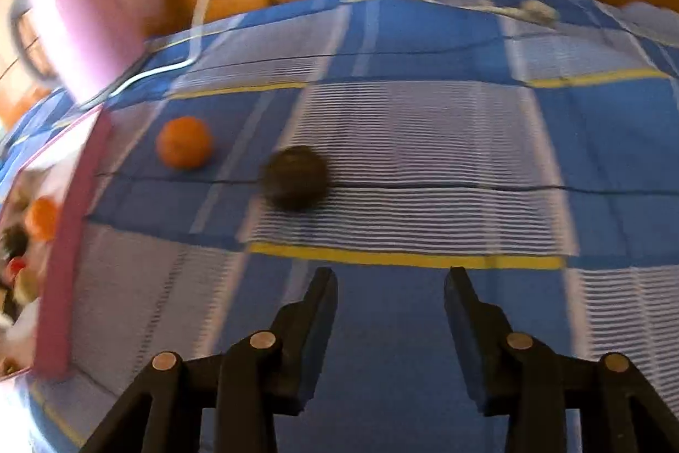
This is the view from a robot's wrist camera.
Check whether the dark round fruit at (295, 177) measures more than 0.7in from side to side. Write 1 for yes and 0 for no.
1
Length of the straight line joining the cloth at (621, 187) and the dark round fruit at (295, 177), in inches? No need to be exact. Reply in plain English.
Straight-line distance, the cloth at (621, 187) to the dark round fruit at (295, 177): 8in.
Compute the depth of the dark round fruit at (295, 177) in camera coordinates. Give it in inches. No need to be exact. Answer in a sentence.
Judging by eye, the dark round fruit at (295, 177) is 7in from the camera.
